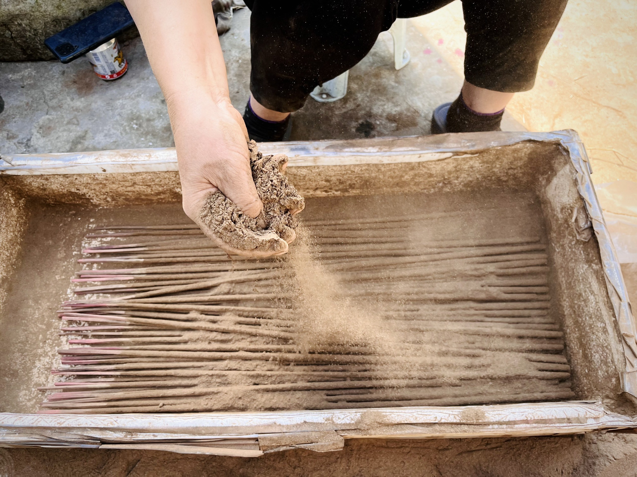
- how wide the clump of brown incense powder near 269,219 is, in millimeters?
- Around 85 millimeters
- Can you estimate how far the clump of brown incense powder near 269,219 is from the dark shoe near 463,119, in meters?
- Around 0.389 meters
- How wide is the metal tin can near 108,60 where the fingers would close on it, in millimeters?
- Around 62 millimeters
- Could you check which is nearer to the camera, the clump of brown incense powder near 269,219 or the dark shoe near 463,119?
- The clump of brown incense powder
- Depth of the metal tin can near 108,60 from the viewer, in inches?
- Around 34.8 inches
